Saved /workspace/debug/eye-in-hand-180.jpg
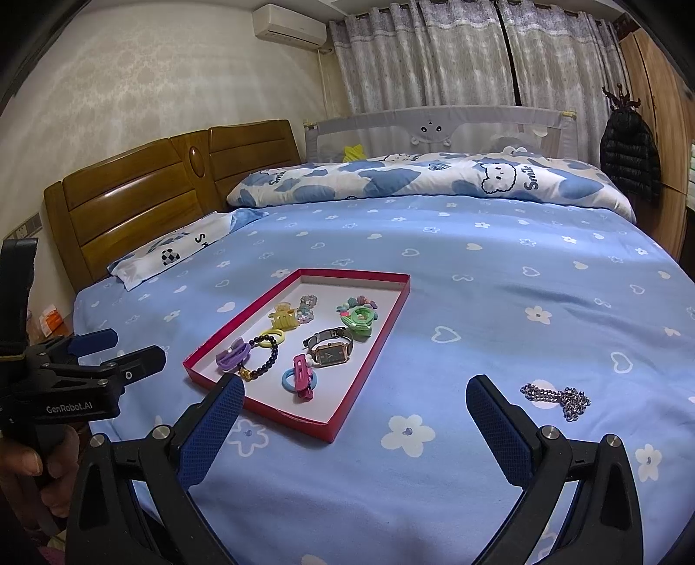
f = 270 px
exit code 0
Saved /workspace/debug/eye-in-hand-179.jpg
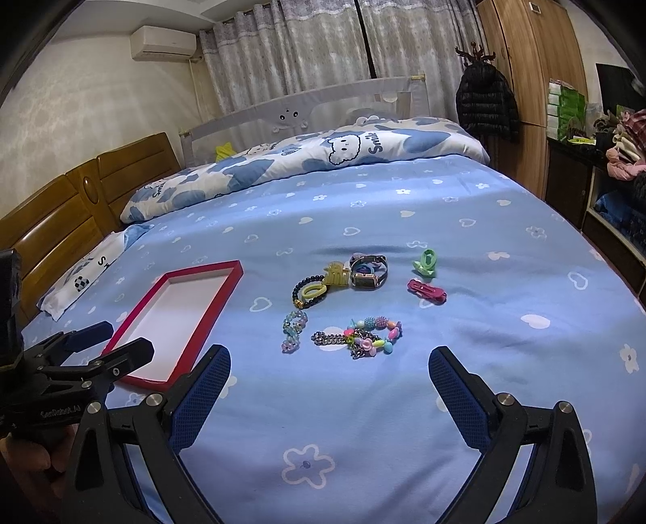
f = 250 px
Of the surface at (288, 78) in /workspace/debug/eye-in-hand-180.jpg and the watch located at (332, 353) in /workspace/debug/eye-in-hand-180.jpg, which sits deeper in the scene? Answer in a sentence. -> When the surface at (288, 78) in /workspace/debug/eye-in-hand-180.jpg and the watch located at (332, 353) in /workspace/debug/eye-in-hand-180.jpg are compared by camera distance, the farther is the surface at (288, 78) in /workspace/debug/eye-in-hand-180.jpg.
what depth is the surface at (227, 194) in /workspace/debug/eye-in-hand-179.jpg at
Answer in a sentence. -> The surface at (227, 194) in /workspace/debug/eye-in-hand-179.jpg has a depth from the camera of 107.8cm.
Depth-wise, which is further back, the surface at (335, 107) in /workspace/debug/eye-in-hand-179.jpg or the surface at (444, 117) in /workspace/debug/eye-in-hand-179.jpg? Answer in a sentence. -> Between the surface at (335, 107) in /workspace/debug/eye-in-hand-179.jpg and the surface at (444, 117) in /workspace/debug/eye-in-hand-179.jpg, the object deeper in the scene is the surface at (444, 117) in /workspace/debug/eye-in-hand-179.jpg.
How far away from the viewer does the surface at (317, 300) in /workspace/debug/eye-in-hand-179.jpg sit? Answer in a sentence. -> The camera's distance to the surface at (317, 300) in /workspace/debug/eye-in-hand-179.jpg comes out to 35.7cm.
